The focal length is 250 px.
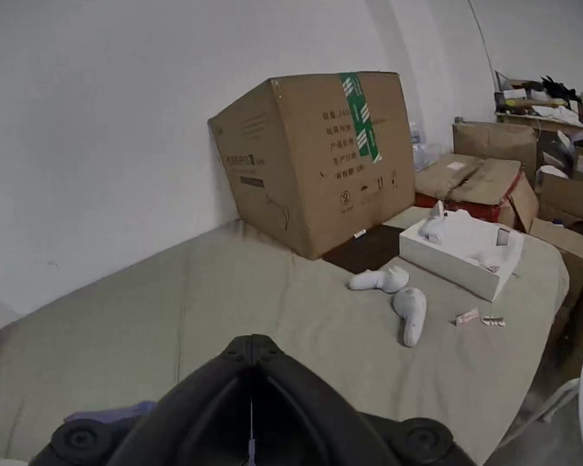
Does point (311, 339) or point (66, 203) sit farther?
point (66, 203)

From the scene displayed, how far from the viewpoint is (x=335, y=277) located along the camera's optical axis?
59.4 cm

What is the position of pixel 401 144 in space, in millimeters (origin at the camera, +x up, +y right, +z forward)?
(302, 389, 778)

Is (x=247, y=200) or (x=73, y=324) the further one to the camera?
(x=247, y=200)

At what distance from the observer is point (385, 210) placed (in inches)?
31.79

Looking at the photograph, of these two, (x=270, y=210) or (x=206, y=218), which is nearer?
(x=270, y=210)

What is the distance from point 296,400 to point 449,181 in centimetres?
105.7

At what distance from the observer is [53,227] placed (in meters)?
0.703

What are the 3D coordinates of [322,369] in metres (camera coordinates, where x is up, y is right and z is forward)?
(-0.224, 0.058, 0.367)

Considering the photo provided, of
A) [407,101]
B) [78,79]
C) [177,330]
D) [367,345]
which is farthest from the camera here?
[407,101]

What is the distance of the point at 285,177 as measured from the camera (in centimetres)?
64.1

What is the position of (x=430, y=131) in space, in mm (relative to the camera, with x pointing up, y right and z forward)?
(721, 1027, 1529)

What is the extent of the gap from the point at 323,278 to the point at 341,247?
0.495 feet

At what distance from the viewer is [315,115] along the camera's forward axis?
0.578m

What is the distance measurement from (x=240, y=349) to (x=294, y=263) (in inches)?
23.86

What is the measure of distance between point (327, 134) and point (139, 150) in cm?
76.7

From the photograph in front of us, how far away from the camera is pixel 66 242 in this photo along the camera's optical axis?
75.1cm

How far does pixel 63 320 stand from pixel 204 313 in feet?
2.029

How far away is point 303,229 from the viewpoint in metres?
0.675

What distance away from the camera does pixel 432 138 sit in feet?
5.062

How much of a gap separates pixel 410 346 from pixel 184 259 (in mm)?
795

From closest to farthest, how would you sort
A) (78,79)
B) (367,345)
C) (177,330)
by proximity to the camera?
1. (367,345)
2. (177,330)
3. (78,79)

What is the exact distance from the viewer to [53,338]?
491 millimetres
